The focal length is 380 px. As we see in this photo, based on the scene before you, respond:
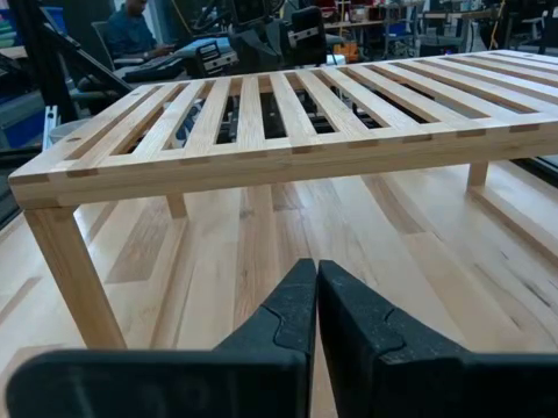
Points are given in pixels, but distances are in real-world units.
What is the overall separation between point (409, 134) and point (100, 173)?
0.519 feet

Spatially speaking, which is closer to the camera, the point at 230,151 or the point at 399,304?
the point at 230,151

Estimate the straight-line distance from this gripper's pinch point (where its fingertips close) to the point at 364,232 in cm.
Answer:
32.5

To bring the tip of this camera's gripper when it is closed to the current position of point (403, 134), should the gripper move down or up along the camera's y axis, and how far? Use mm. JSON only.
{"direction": "up", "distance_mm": 58}

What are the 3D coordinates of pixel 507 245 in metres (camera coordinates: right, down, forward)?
(0.231, 0.037, 0.377)

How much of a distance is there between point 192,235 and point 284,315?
15.49 inches

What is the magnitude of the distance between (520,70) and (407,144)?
189 millimetres

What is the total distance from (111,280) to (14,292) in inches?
4.20

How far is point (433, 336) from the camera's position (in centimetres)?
6.2

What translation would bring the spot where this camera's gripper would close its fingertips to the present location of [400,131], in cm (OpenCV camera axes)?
(5.4, -6.0, 9.0)

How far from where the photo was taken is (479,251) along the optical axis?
37.4cm

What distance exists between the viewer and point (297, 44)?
1.826ft

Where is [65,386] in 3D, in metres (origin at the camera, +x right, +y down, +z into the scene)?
(-0.019, 0.016, 0.033)

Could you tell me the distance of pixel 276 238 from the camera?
42.9 centimetres

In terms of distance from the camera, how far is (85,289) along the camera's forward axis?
21.7cm

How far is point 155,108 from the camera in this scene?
0.961 feet

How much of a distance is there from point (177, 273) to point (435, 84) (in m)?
0.291

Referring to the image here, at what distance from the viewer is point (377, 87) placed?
287 mm

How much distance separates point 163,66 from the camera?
1133 millimetres

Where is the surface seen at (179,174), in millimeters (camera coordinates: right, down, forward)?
(-50, -17, 190)

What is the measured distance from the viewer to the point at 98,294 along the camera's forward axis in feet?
0.723

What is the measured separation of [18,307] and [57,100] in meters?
0.479

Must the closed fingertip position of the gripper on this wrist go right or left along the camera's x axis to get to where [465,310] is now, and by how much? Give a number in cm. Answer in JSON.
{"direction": "right", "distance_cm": 14.2}

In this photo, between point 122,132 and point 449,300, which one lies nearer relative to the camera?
point 122,132

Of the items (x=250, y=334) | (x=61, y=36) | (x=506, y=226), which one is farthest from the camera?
(x=61, y=36)

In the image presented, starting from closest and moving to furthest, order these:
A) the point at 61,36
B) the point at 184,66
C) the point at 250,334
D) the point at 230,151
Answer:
the point at 250,334 < the point at 230,151 < the point at 61,36 < the point at 184,66

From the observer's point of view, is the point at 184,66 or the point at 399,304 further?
the point at 184,66
